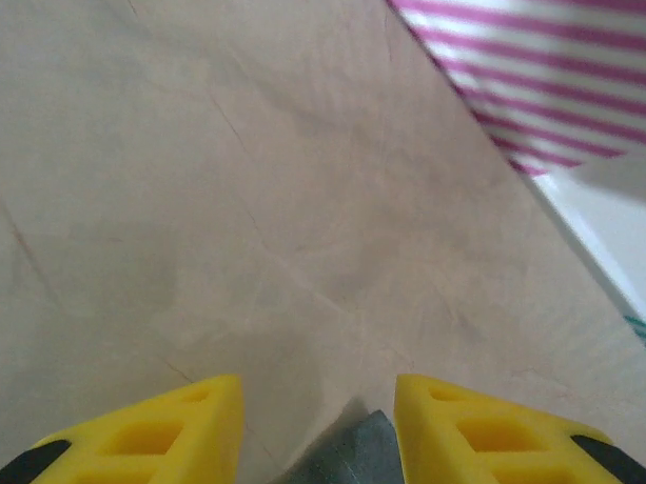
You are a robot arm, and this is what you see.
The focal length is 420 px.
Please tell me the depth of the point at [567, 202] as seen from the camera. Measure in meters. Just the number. 0.151
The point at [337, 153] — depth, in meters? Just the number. 0.114
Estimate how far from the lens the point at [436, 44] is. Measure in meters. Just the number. 0.129
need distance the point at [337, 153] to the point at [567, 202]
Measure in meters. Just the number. 0.093
